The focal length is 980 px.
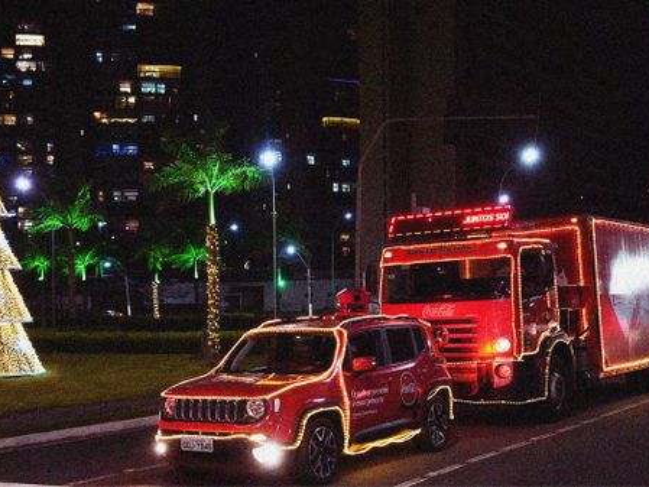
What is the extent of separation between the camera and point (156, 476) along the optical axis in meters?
11.8

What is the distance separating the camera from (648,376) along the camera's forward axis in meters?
21.0

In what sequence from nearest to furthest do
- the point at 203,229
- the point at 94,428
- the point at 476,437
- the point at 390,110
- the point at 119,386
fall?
the point at 476,437 < the point at 94,428 < the point at 119,386 < the point at 390,110 < the point at 203,229

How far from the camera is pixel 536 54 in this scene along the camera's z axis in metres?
74.0

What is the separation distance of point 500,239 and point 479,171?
48.1m

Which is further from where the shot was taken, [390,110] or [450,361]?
[390,110]

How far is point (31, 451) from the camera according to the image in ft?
48.8

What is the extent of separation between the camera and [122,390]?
76.8 ft

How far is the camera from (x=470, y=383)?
15303 millimetres

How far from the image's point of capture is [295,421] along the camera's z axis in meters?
10.3

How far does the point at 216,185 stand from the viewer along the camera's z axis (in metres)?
33.6

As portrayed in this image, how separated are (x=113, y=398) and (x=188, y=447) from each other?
38.9 feet

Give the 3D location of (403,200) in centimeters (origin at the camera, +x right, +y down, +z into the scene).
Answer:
(495, -270, 6104)

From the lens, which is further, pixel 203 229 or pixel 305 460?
pixel 203 229

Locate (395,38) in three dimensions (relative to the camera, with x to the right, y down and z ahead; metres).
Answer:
(4.22, -12.23, 58.43)

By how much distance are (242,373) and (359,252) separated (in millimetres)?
14649

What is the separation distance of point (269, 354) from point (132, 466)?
2.59 m

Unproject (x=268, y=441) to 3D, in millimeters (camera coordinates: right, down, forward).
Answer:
(-581, 2041, 10087)

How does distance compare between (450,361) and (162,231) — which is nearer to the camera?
(450,361)

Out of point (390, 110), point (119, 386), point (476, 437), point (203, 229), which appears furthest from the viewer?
point (203, 229)

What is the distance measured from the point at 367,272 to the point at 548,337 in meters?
3.14

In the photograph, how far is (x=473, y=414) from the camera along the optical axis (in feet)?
58.8

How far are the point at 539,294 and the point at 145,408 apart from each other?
8704 millimetres
